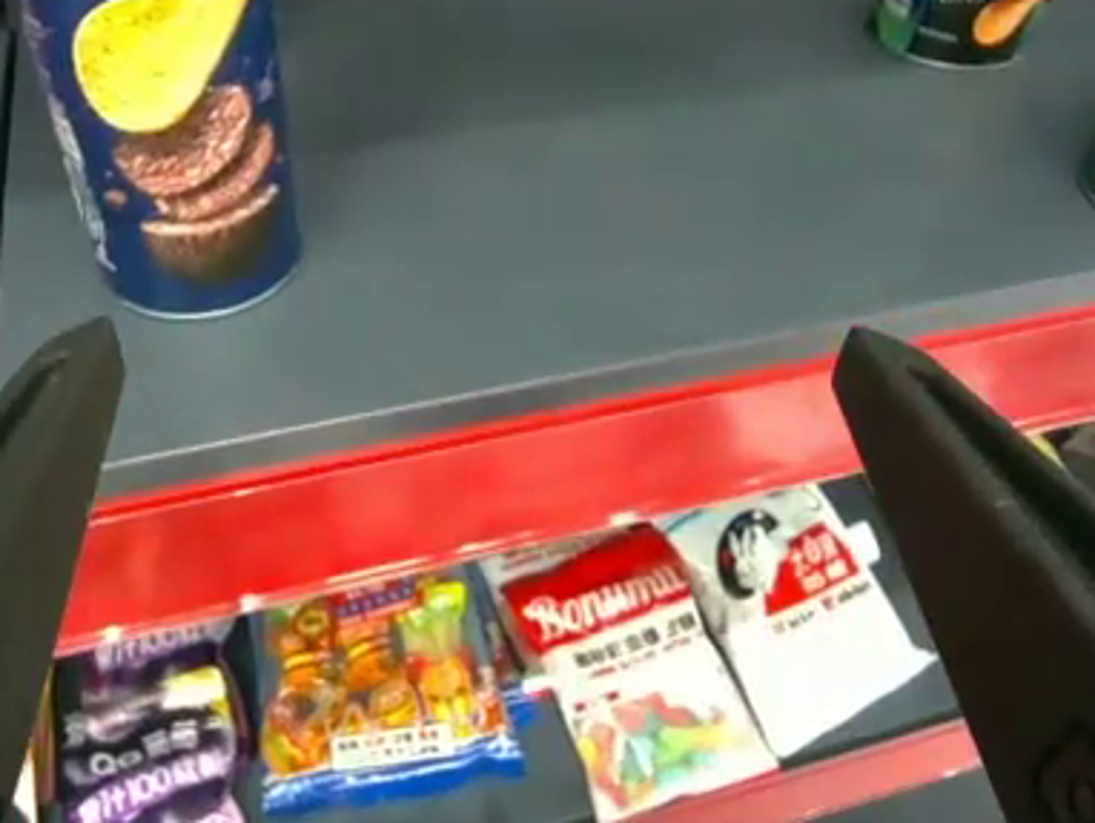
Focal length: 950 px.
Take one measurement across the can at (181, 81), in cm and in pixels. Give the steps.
True span ≈ 6.2 cm
Endpoints: (48, 96), (276, 71)
Span in the image = √((276 - 48)² + (96 - 71)²) = 229 px
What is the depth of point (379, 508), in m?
0.27
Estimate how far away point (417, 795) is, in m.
0.59
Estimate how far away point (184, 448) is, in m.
0.26
